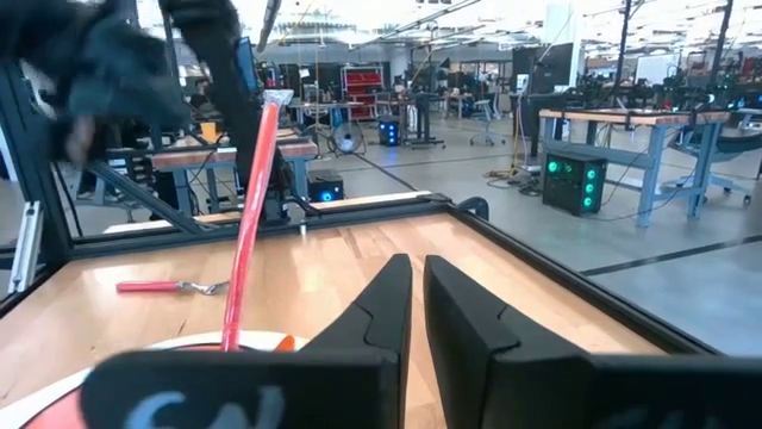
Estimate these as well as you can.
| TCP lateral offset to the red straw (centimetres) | left 5.9 |
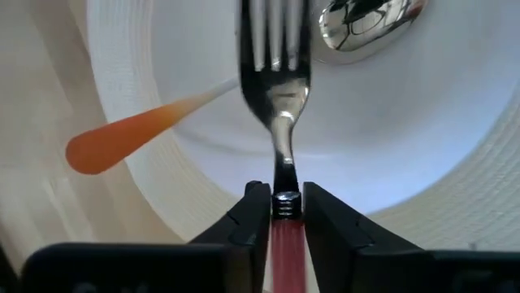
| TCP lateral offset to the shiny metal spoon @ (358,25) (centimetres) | right 4.4 |
